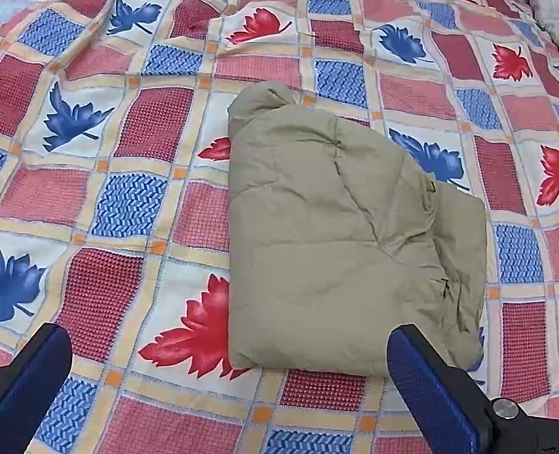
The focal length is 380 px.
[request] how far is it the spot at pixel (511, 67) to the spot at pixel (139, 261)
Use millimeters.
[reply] 866mm
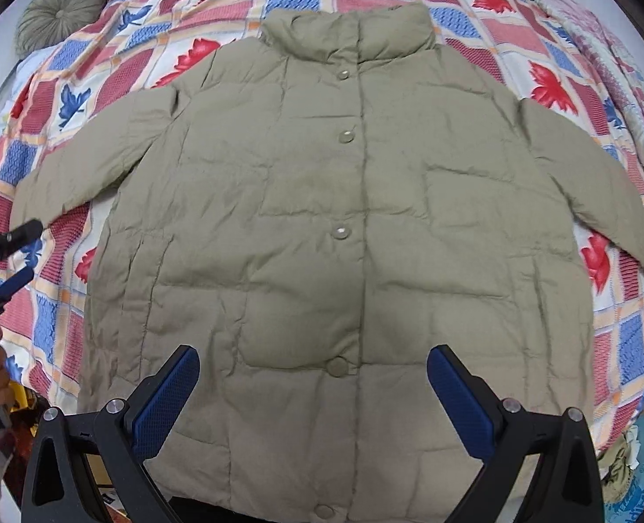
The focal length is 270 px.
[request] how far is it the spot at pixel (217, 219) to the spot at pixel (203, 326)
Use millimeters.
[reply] 90mm
